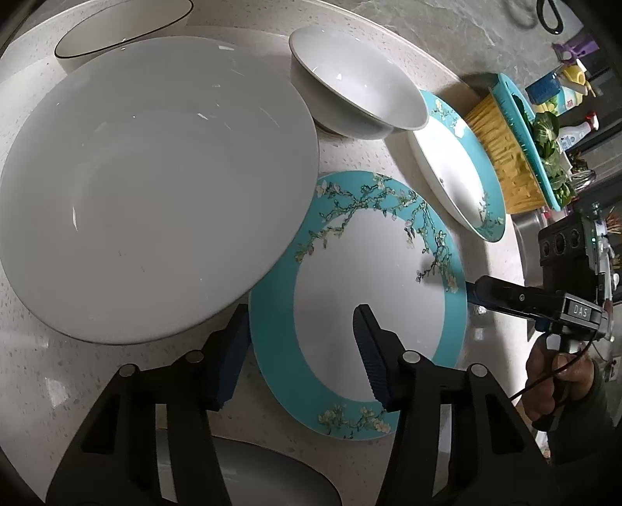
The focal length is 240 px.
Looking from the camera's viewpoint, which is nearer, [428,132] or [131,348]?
[131,348]

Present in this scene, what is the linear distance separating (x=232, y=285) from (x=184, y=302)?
1.8 centimetres

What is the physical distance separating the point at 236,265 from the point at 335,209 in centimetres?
9.3

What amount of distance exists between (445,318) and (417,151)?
16.5 cm

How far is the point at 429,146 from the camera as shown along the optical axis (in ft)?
0.80

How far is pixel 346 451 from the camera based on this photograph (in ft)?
0.41

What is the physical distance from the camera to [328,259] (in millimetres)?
152

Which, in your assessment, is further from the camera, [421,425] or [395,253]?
[395,253]

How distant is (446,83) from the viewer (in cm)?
30.9

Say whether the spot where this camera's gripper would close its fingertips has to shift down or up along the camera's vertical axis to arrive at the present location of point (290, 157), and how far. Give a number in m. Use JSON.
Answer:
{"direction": "up", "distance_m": 0.076}

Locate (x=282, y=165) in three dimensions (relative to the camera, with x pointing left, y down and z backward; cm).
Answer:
(0.9, -3.7, -10.1)

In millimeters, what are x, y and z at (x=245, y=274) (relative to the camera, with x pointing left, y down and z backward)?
(21, 9, -83)

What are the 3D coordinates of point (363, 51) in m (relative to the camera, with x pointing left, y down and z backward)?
(-0.055, -0.184, -0.161)

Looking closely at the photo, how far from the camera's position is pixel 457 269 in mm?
199

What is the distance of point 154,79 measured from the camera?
0.09 m

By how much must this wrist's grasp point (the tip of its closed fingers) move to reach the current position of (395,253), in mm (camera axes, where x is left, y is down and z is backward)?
(-73, -32, -49)

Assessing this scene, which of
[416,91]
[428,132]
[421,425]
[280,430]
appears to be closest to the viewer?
[421,425]

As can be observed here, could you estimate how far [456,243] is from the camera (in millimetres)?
227

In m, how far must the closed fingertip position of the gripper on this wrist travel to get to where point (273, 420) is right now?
0.07

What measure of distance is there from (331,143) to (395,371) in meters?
0.17

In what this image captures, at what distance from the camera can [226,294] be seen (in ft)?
0.26

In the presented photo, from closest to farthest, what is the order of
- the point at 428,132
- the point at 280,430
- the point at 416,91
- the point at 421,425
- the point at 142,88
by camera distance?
the point at 421,425 → the point at 142,88 → the point at 280,430 → the point at 416,91 → the point at 428,132

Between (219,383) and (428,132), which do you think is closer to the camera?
(219,383)

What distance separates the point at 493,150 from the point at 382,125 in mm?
323

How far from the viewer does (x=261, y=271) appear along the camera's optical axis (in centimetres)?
8.4

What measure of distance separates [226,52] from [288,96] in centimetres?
5.5

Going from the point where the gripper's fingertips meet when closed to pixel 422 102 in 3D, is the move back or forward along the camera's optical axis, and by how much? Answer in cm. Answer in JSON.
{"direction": "forward", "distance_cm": 3.5}
